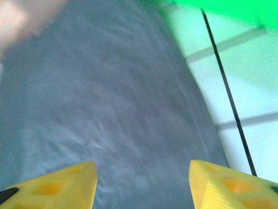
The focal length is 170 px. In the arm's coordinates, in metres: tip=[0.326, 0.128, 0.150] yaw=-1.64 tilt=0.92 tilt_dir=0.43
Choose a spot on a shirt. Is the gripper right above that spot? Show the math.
Shirt: at (113, 104)
Where the gripper would land: (203, 163)
Gap right in the image ≈ -0.137 m
Gap up in the image ≈ 0.098 m
Image right, in the arm's axes = (cos(yaw), sin(yaw)) = (cos(-1.64), sin(-1.64)) = (-0.069, -0.998)
Image up, in the arm's axes = (-sin(yaw), cos(yaw)) = (0.998, -0.069)
Move = gap right × image right + gap up × image up = -0.137 × (-0.069, -0.998) + 0.098 × (0.998, -0.069) = (0.107, 0.130) m
Target = tip + move = (0.326, 0.128) + (0.107, 0.130) = (0.433, 0.258) m
Distance to move = √(0.107² + 0.130²) = 0.168 m
Lined up (within 0.02 m)? 0.168 ≥ 0.02, so no
